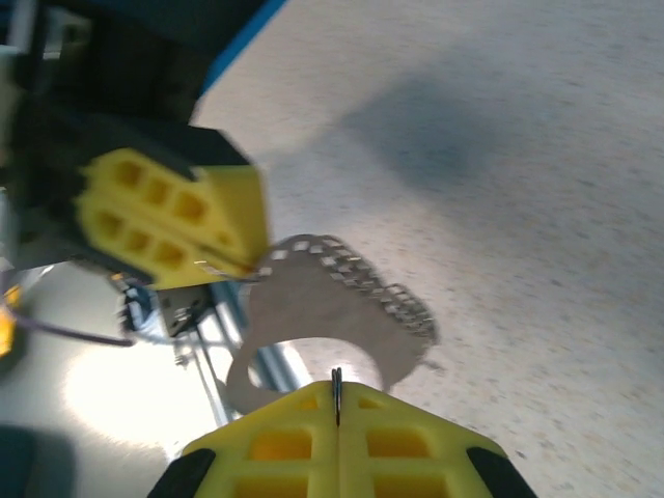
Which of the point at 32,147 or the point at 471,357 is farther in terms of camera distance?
the point at 471,357

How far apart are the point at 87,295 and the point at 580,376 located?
631 mm

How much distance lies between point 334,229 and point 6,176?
271 mm

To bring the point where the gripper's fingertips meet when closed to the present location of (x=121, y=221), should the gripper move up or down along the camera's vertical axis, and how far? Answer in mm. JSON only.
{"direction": "up", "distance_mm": 46}

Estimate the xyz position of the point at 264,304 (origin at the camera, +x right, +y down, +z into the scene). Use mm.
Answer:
(-26, 19, 151)

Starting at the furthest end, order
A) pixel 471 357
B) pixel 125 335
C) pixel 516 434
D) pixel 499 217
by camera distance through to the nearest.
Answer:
pixel 125 335
pixel 499 217
pixel 471 357
pixel 516 434

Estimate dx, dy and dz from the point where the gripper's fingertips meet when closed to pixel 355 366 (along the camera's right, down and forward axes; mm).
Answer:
(16, 55, 229)

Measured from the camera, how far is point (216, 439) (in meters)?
0.067

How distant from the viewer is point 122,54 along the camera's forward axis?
14.6 cm

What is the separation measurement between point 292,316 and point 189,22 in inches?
25.08

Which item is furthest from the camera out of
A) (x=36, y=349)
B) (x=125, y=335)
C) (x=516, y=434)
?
(x=36, y=349)

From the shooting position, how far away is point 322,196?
41.2 cm

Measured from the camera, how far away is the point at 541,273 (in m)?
0.275

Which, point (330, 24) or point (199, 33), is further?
point (199, 33)

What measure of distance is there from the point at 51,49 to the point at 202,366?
13.35 inches

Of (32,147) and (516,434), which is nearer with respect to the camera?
(32,147)

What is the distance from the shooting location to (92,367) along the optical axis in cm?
52.2

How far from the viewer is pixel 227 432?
0.226 feet

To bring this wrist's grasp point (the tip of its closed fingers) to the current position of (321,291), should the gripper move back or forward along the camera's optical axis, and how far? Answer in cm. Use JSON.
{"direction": "forward", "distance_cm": 6.5}

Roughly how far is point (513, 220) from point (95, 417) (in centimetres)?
50.5

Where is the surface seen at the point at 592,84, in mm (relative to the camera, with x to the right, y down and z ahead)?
(197, -128, 304)

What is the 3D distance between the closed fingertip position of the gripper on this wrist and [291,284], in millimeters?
65

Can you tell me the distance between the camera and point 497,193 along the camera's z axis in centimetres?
31.3

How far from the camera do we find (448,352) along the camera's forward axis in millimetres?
288

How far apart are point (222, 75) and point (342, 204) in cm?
37.3

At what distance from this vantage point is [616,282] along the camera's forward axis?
250 mm

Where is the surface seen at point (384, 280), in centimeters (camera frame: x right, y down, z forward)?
(4.2, 2.3, 34.0)
